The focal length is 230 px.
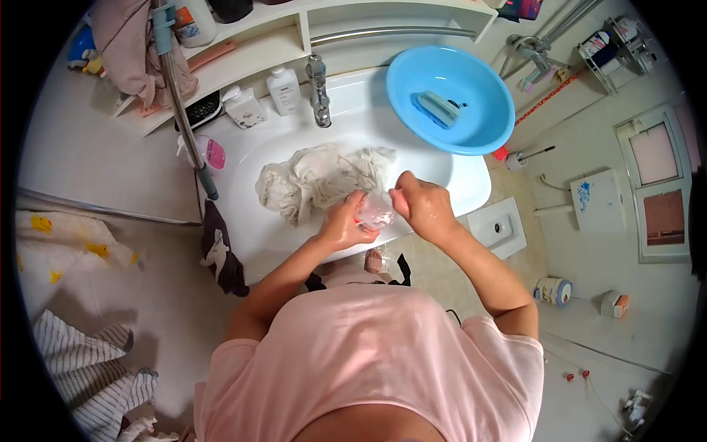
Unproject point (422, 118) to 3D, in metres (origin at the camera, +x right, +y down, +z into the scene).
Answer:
(0.175, -0.301, 0.578)

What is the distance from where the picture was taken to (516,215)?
1.430 metres

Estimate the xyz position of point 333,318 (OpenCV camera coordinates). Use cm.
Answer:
(-3.4, 11.8, 26.5)

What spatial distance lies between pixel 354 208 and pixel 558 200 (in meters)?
1.738

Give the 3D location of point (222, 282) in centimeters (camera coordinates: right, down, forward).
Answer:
(-34.9, 14.7, 48.0)

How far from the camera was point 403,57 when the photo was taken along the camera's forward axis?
0.481m

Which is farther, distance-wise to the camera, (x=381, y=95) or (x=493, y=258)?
(x=381, y=95)

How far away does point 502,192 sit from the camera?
151.0 cm

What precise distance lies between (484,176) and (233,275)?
723 millimetres

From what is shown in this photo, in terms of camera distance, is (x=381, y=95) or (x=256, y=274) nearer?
(x=256, y=274)

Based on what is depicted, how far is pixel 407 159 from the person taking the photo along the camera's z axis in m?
0.675

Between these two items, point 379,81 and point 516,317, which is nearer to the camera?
point 516,317

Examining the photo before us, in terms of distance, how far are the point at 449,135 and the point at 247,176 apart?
0.575 m

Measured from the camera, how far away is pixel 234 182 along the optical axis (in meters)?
0.537

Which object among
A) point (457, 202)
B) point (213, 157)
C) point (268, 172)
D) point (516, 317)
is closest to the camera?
point (516, 317)

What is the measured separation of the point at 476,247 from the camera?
31.3 cm

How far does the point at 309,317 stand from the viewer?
0.269 metres

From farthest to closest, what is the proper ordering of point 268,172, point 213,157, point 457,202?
point 268,172 > point 457,202 > point 213,157

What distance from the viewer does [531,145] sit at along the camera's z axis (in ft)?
4.038

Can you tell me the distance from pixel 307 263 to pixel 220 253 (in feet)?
0.841

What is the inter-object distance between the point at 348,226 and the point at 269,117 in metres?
0.401

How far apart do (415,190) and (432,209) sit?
3.7 cm

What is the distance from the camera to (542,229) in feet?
4.646
